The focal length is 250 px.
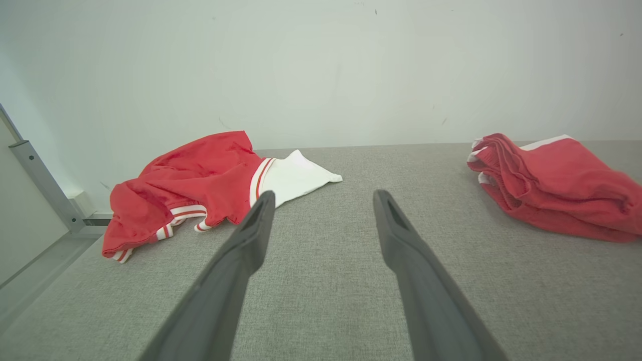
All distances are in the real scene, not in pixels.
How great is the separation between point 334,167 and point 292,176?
0.072 metres

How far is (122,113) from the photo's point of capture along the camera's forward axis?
0.667 metres

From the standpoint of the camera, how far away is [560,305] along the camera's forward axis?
18.8cm

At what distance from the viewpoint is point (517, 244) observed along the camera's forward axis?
236 mm

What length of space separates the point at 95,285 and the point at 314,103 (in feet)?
1.786

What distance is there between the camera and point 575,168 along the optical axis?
0.249 meters

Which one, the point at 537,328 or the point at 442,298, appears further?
the point at 537,328

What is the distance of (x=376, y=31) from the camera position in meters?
0.540

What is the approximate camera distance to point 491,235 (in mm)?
248

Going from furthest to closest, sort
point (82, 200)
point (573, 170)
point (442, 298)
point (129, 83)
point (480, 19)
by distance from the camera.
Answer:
point (82, 200)
point (129, 83)
point (480, 19)
point (573, 170)
point (442, 298)

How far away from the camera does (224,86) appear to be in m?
0.618

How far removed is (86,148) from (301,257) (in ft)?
2.881

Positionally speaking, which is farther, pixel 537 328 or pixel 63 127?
pixel 63 127

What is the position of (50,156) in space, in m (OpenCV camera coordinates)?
(-0.877, -0.112, 0.743)

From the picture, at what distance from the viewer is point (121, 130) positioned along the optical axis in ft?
2.267

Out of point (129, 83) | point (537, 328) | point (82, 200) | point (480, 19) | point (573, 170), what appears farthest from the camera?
point (82, 200)

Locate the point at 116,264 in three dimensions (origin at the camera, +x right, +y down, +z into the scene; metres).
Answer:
(-0.227, 0.083, 0.262)

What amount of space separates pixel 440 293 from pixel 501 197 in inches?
11.04

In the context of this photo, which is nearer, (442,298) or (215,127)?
(442,298)

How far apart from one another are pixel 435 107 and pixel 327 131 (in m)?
0.279

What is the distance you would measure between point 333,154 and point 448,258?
0.277m

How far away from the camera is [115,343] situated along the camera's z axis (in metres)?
0.189

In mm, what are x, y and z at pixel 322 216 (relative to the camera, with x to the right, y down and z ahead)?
(2, 31, 290)
